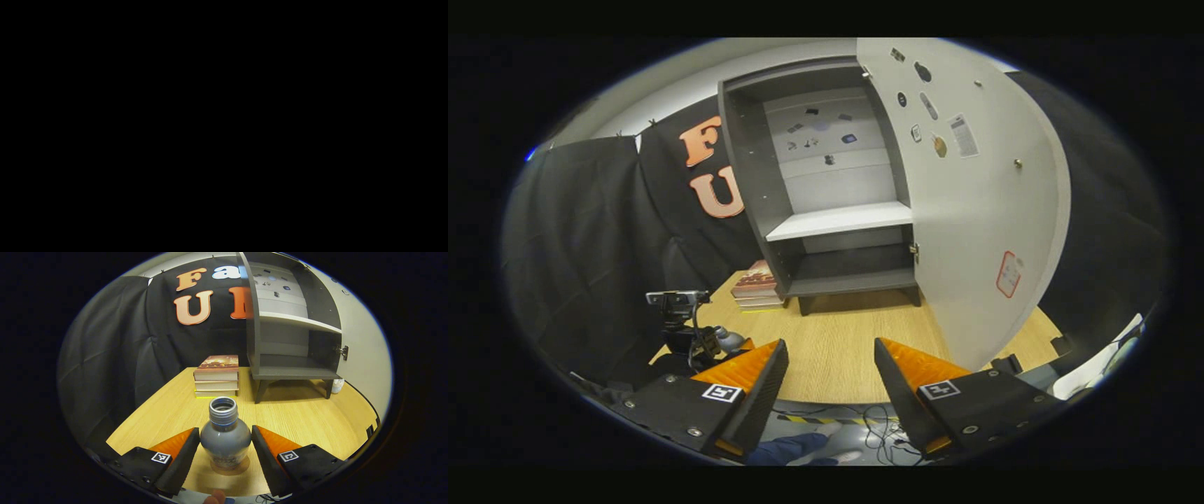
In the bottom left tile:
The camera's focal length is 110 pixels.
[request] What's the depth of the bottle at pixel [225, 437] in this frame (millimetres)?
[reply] 111
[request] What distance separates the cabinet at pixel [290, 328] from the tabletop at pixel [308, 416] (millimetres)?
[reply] 476
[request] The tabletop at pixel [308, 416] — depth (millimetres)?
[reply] 298
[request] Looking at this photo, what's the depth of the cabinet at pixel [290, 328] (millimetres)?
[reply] 447
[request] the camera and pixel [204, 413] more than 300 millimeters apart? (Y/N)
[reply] Y
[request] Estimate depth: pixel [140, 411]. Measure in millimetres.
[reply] 388
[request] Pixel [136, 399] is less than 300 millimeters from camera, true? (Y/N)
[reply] N
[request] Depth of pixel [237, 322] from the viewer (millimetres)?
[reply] 680
